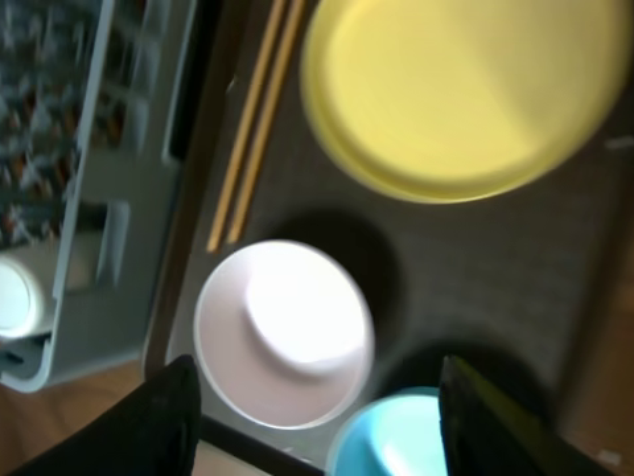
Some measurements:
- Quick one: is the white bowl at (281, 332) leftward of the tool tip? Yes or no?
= yes
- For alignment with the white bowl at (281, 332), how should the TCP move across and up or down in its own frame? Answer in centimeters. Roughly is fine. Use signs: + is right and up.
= -3, -12
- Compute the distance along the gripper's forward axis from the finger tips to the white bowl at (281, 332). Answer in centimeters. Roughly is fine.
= 19
